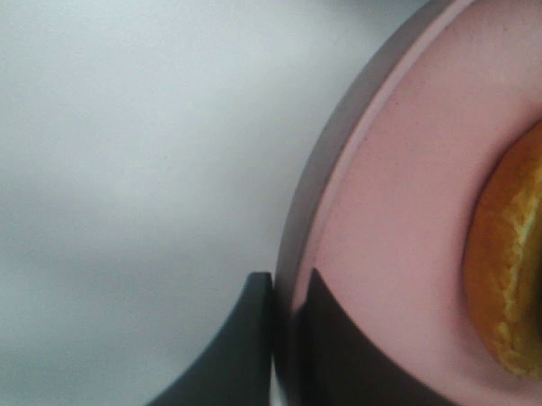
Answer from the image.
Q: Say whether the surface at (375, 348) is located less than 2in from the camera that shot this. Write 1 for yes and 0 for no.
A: 0
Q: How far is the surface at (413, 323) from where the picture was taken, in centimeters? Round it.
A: 13
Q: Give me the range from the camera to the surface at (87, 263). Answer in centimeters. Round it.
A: 22
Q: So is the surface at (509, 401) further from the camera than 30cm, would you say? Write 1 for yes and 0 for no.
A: 0
